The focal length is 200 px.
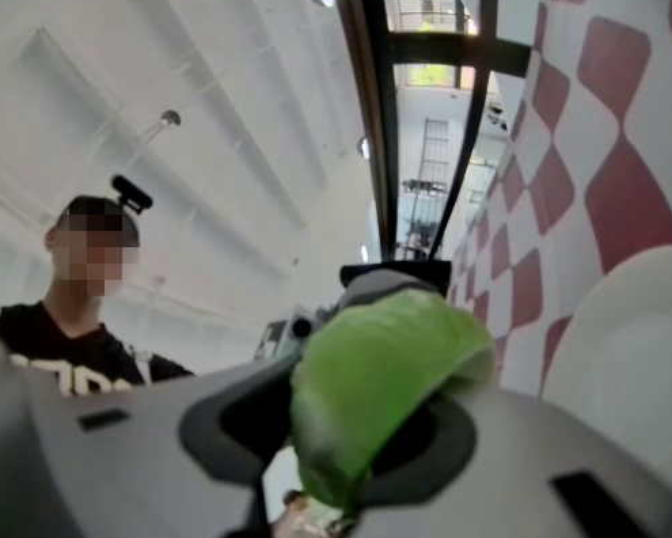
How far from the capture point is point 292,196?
483.2 centimetres

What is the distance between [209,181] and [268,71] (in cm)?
269.2

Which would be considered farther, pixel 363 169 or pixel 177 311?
pixel 363 169

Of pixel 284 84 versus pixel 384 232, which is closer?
pixel 384 232

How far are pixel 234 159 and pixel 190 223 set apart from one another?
56.95 inches

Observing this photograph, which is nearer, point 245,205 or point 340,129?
point 245,205

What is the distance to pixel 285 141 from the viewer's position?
414.6 cm

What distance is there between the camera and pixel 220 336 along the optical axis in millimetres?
3403

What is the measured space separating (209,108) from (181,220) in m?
1.890

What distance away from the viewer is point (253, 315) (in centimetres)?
432.1

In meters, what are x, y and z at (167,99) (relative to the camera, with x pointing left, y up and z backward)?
(2.249, 2.258, -1.733)

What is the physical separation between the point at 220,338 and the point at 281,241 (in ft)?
8.823

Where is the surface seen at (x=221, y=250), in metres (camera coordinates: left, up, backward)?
(2.011, 0.312, -3.304)

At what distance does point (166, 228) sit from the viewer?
228.9 centimetres

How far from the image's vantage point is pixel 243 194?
3.575 meters

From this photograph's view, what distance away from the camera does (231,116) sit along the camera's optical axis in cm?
270.2

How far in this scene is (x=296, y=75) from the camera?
3469 mm

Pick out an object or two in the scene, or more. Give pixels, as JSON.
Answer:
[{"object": "dish", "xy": [667, 366]}]
